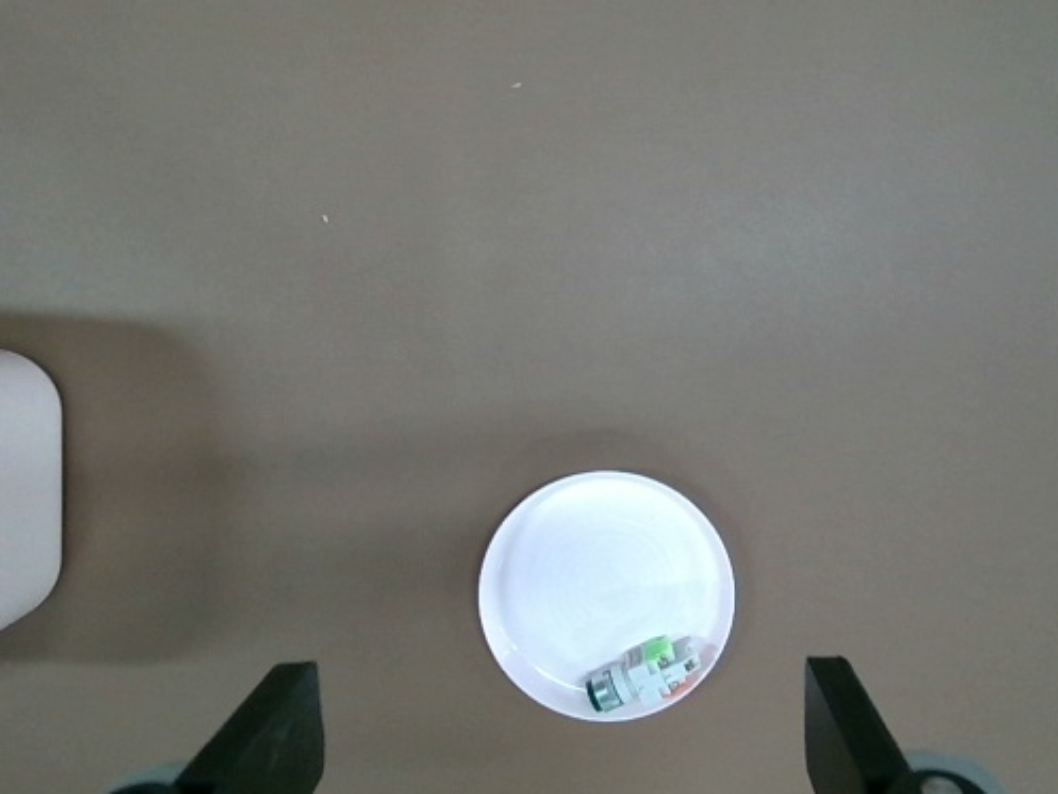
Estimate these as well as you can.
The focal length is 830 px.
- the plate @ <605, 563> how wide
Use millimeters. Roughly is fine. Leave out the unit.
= 184
